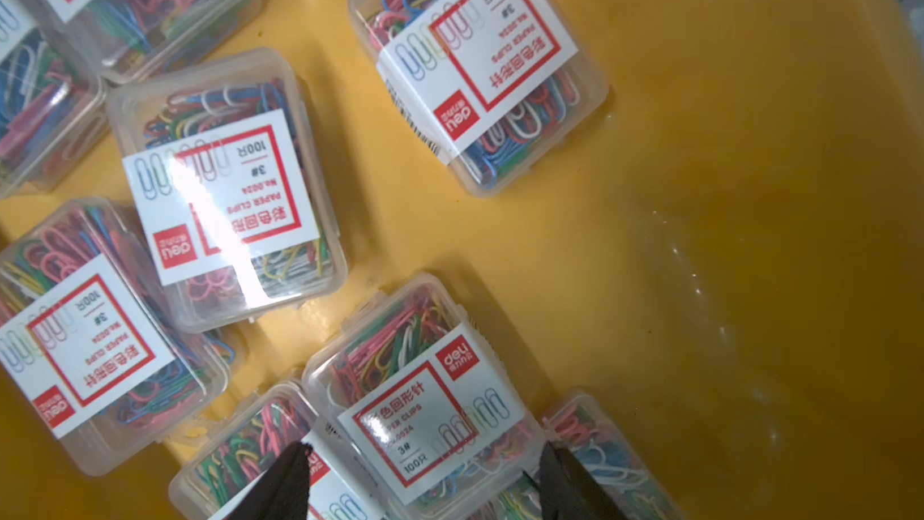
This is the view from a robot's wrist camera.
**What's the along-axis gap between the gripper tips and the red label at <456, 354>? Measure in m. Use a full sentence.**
Measured along the approach axis, the fingertips are short of the red label at <456, 354> by 0.031 m.

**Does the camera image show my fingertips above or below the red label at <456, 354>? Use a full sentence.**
The fingertips appear below the red label at <456, 354> in the camera image.

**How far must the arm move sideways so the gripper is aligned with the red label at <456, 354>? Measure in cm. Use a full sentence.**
The lateral shift required before the jaws line up with the red label at <456, 354> is 1.1 cm right.

